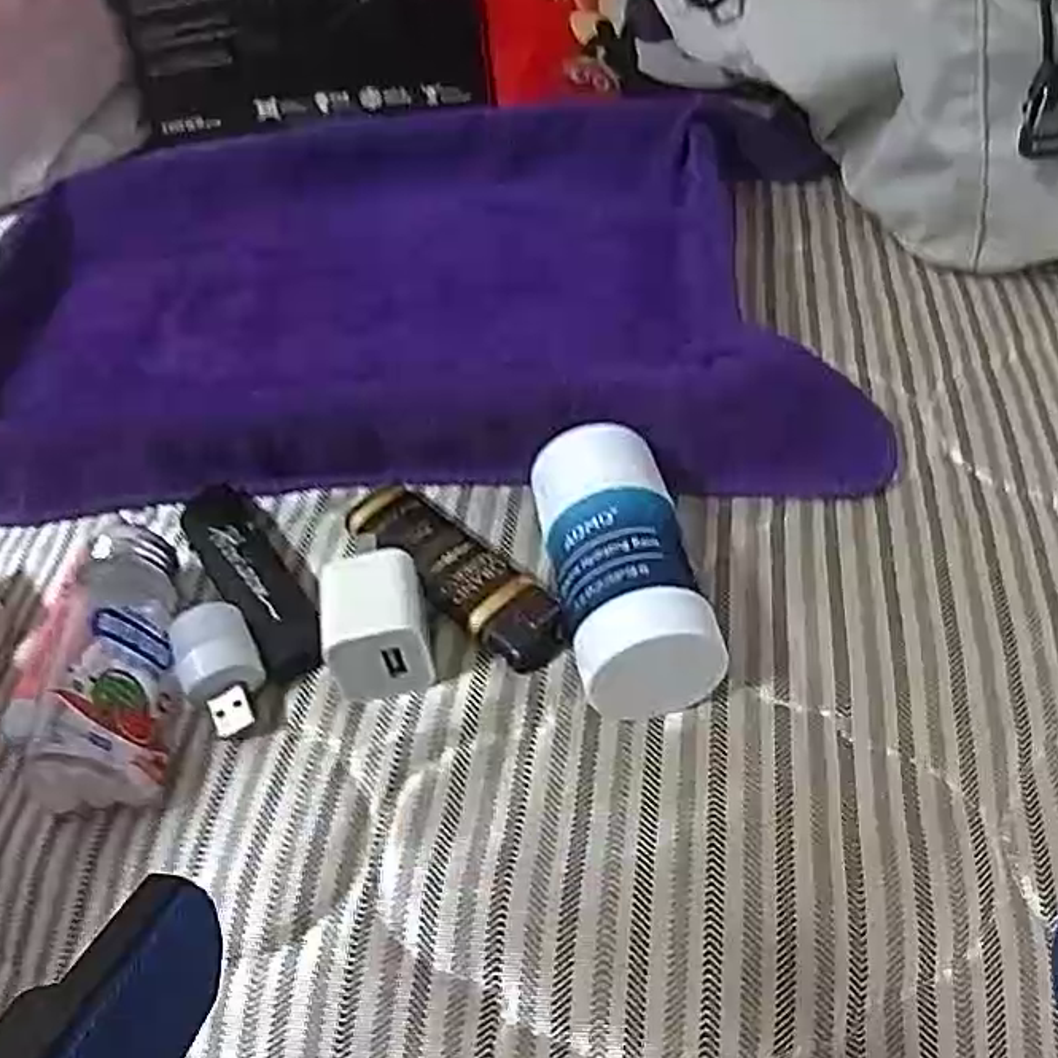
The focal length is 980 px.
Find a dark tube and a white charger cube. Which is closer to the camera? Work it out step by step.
Dark tube: at (470, 581), depth ≈ 26.5 cm
White charger cube: at (379, 624), depth ≈ 23.7 cm
Depths: 23.7 < 26.5
Answer: white charger cube
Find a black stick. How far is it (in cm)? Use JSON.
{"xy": [253, 564], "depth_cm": 27.1}
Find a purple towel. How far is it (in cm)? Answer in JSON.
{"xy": [366, 317], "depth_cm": 35.6}
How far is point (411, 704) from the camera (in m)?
0.252
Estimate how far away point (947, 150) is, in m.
0.323
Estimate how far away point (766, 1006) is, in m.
0.199
